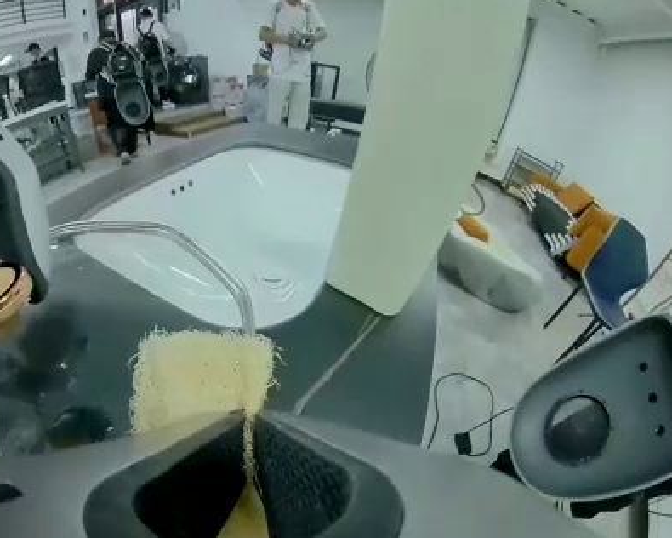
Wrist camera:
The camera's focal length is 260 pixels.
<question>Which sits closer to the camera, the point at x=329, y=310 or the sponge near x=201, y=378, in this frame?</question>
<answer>The sponge near x=201, y=378 is closer.</answer>
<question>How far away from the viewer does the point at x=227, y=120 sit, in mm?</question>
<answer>About 3750 mm from the camera.</answer>
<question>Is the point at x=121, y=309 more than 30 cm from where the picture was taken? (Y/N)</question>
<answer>N.</answer>
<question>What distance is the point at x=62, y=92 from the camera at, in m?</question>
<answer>I'd say 1.519 m.</answer>
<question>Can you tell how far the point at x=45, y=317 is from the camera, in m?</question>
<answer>About 0.108 m.</answer>
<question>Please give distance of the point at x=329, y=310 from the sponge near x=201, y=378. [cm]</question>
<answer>Estimated: 10.9 cm.</answer>
